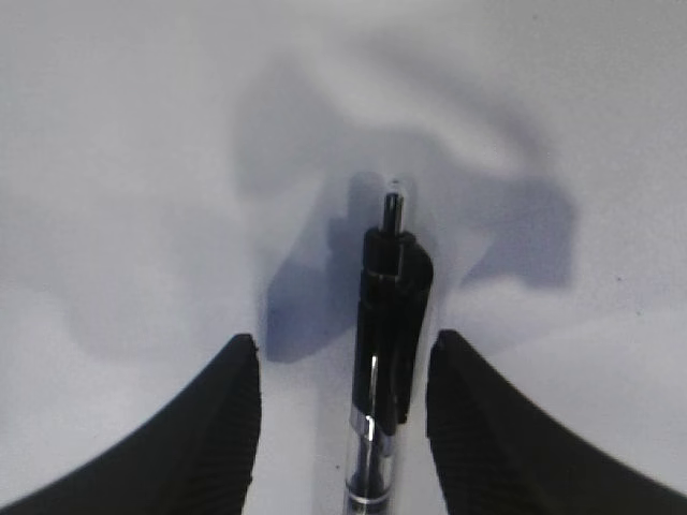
What offset, measured in the gripper's frame, separates the fingertips from the pen seen at (397, 273)?
Answer:
Right by 1.3 centimetres, up by 1.9 centimetres and forward by 0.1 centimetres
